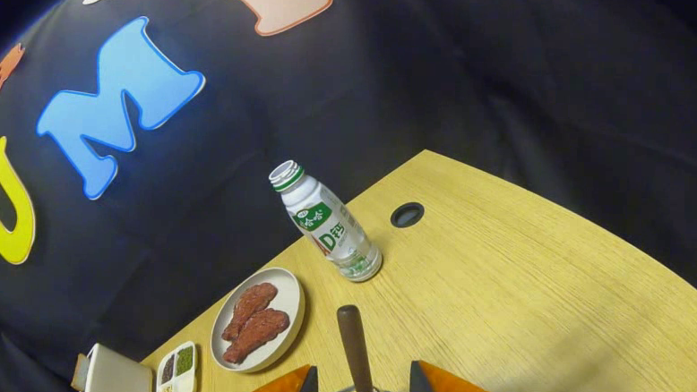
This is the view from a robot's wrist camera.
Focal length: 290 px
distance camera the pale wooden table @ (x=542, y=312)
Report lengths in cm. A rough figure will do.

Around 20 cm.

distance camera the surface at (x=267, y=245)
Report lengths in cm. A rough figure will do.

Around 58 cm.

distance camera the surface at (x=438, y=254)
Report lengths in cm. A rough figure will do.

Around 35 cm.

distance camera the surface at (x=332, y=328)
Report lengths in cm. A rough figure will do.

Around 33 cm.

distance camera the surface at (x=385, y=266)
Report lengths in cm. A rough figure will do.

Around 38 cm.

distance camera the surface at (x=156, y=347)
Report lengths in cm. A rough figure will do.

Around 54 cm.

